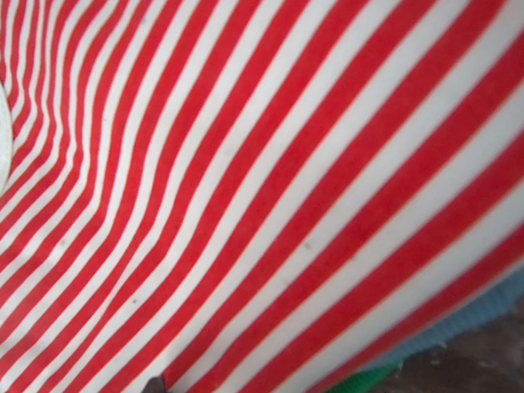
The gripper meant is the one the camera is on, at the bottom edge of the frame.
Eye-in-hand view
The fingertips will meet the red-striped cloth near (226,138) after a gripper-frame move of 0.2 centimetres right, 6.6 centimetres up and 1.5 centimetres forward.
